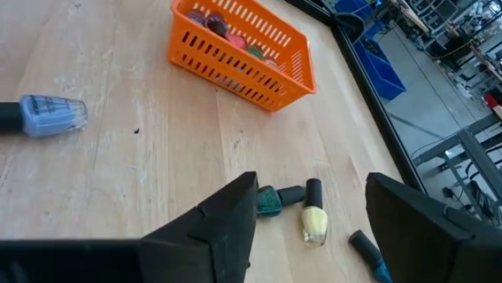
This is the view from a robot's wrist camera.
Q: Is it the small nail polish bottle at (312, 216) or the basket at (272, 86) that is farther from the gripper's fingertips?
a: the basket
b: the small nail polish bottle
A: a: the basket
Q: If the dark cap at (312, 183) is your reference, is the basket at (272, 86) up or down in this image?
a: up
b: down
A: a: up
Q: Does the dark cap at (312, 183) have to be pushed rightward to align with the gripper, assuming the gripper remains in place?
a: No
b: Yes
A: a: No
